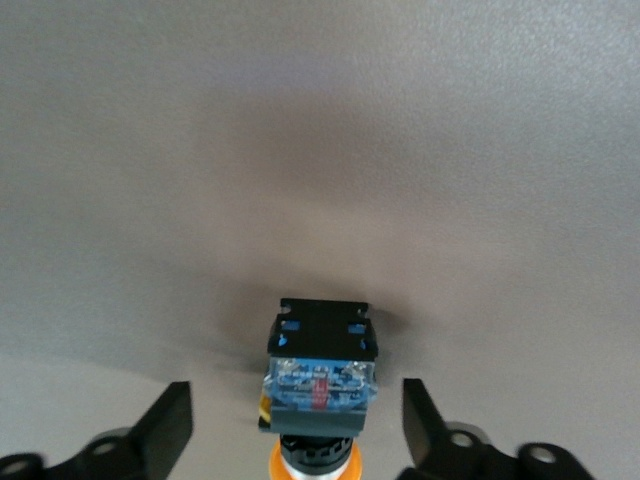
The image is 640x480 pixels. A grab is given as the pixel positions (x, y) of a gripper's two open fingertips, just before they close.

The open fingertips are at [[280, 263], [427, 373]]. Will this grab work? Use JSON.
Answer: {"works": false, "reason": "slips"}

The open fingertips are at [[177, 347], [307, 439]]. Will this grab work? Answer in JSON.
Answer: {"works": false, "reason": "slips"}

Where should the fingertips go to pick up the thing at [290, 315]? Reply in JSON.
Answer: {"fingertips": [[240, 347], [398, 365]]}

